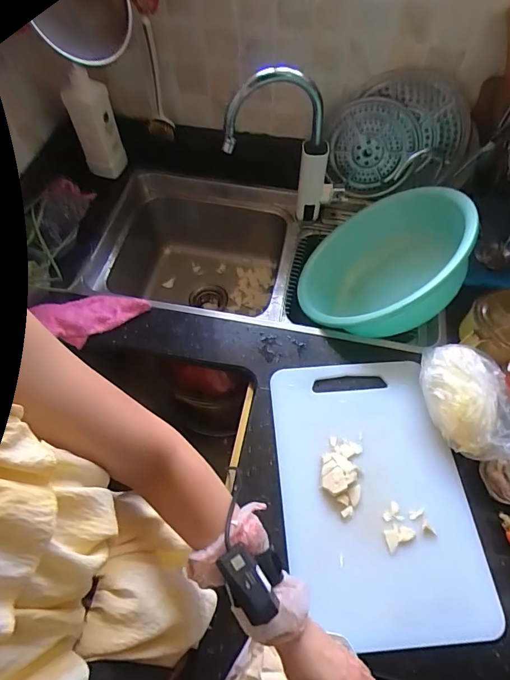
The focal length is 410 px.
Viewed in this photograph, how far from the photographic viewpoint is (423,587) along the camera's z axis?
0.597 m

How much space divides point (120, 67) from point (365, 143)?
0.584 metres

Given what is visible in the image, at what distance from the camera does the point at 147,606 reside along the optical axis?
414 millimetres

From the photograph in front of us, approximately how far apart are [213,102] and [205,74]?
62mm

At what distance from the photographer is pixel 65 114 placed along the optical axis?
943 millimetres

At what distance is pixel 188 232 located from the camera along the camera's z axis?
3.877 ft

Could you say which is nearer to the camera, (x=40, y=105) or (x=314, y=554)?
(x=314, y=554)

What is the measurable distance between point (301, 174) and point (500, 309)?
503 millimetres

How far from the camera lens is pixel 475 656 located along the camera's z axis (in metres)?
0.576

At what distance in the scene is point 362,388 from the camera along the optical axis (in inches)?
30.56

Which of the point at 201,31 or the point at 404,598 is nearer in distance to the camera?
the point at 404,598

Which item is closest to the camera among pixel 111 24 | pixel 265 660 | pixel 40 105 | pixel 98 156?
pixel 265 660

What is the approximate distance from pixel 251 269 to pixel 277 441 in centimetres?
63.3

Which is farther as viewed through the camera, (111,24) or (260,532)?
(111,24)

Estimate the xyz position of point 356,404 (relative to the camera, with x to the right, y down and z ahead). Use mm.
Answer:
(182, 116, 746)

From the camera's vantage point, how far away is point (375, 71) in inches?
33.03

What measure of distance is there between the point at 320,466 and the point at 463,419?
0.240 metres

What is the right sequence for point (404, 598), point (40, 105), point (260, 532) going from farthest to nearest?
point (40, 105) → point (404, 598) → point (260, 532)

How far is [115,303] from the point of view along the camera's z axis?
2.775 ft

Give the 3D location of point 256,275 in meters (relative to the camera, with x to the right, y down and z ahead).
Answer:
(0.004, -0.189, 1.216)

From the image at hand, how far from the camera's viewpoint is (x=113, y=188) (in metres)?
1.042

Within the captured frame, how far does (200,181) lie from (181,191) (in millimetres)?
67

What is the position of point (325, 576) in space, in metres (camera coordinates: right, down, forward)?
(0.105, 0.351, 0.615)
